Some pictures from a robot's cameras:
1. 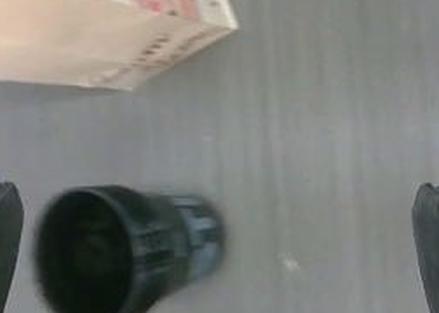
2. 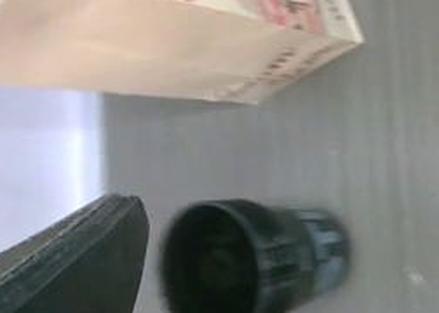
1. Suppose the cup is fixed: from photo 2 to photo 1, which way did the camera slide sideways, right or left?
right
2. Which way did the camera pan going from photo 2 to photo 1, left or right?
right
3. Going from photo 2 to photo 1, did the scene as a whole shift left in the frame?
yes
